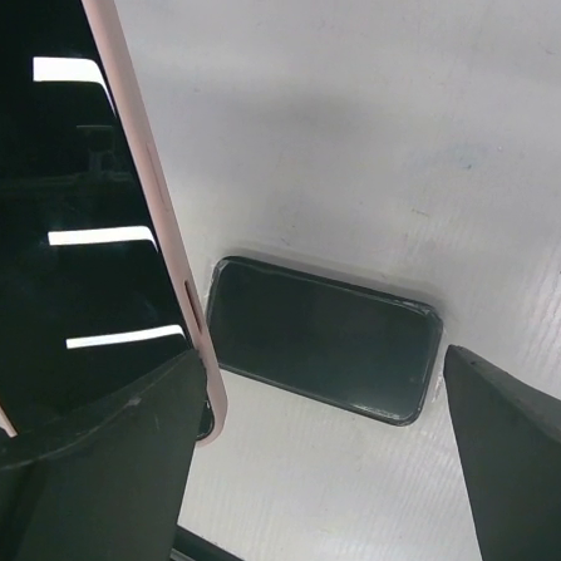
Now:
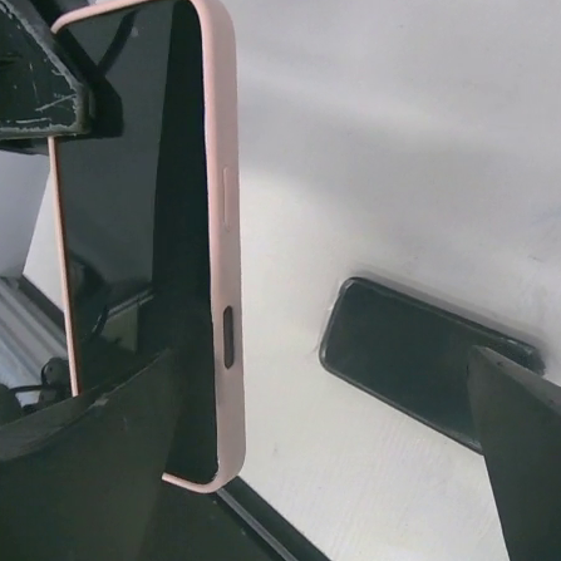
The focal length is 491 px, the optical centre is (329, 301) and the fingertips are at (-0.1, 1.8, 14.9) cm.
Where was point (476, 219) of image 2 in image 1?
[352, 176]
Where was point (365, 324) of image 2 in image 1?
[248, 307]
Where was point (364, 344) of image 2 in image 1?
[250, 329]
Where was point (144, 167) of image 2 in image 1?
out of view
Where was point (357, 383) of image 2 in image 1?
[247, 373]
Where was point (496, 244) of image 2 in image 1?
[377, 201]
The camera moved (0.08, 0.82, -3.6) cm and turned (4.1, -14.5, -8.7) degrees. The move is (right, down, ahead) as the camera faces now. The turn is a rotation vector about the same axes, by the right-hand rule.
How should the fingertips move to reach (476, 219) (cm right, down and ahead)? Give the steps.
In image 1: (352, 176)
Lens distortion: small
Corrected for the turn = (352, 176) rotated by (-4.1, 14.5, 8.7) degrees = (496, 222)
Shift in x = 496 - 476 = 20 px
Pixels from centre = 496 - 329 = 167 px
Depth = (focal length × move right - pixels from centre × move ahead) / shift = (491 × 0.08 - 167 × (-3.6)) / 20 = (39.28 - (-601.2)) / 20 = 640.48 / 20 = 32.0 cm
Right of the camera = (x - centre x) × depth / focal length = (476 - 329) × 32.0 / 491 = 9.6 cm
Down from the camera = (y - centre y) × depth / focal length = (219 - 301) × 32.0 / 491 = -5.3 cm
Offset = (right, down, depth) - fingertips = (9.6, -5.3, 32.0) - (-0.1, 1.8, 14.9) = (9.7, -7.1, 17.1) cm
Would the fingertips close on that exact spot? no
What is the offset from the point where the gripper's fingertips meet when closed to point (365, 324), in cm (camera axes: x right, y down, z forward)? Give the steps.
In image 1: (248, 307)
Lens distortion: small
Corrected for the turn = (248, 307) rotated by (-4.1, 14.5, 8.7) degrees = (370, 339)
Shift in y = 339 - 324 = 15 px
Pixels from centre = 339 - 301 = 38 px
Depth = (focal length × move down - pixels from centre × move ahead) / shift = (491 × 0.82 - 38 × (-3.6)) / 15 = (402.62 - (-136.8)) / 15 = 539.42 / 15 = 36.0 cm
Right of the camera = (x - centre x) × depth / focal length = (365 - 329) × 36.0 / 491 = 2.6 cm
Down from the camera = (y - centre y) × depth / focal length = (324 - 301) × 36.0 / 491 = 1.7 cm
Offset = (right, down, depth) - fingertips = (2.6, 1.7, 36.0) - (-0.1, 1.8, 14.9) = (2.7, -0.1, 21.1) cm
Would the fingertips close on that exact spot? no
